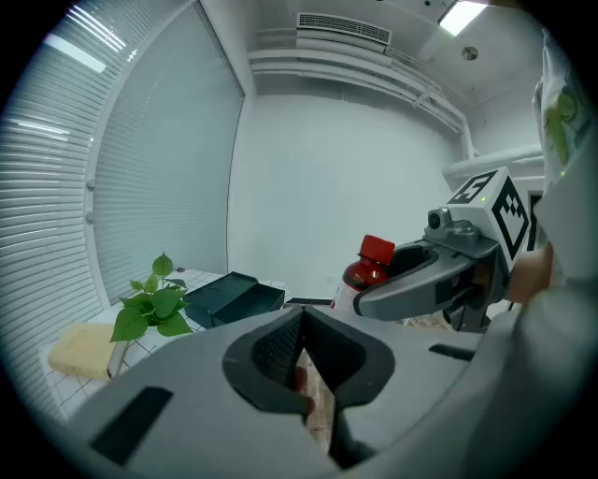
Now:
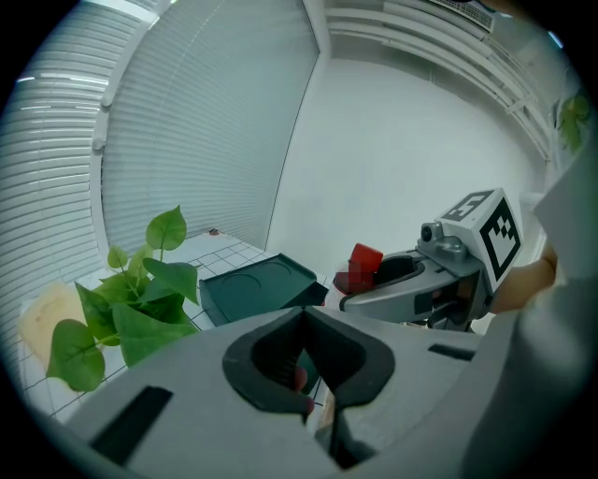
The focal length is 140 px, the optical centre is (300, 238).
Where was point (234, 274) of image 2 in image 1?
[203, 289]
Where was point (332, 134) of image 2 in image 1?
[262, 169]
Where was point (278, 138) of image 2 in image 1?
[219, 182]
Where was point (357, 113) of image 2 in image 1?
[279, 148]
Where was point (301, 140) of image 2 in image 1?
[238, 179]
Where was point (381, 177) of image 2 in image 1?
[307, 195]
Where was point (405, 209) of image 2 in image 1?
[332, 215]
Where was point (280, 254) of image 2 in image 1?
[233, 272]
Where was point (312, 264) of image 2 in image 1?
[271, 279]
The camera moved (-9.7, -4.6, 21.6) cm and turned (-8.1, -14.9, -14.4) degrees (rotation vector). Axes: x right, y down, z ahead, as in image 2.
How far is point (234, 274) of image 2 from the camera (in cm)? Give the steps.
In image 1: (203, 289)
Lens distortion: too large to triangulate
Depth ≈ 29.8 cm
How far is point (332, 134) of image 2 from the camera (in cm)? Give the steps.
In image 1: (262, 169)
Lens distortion: too large to triangulate
Depth ≈ 89.7 cm
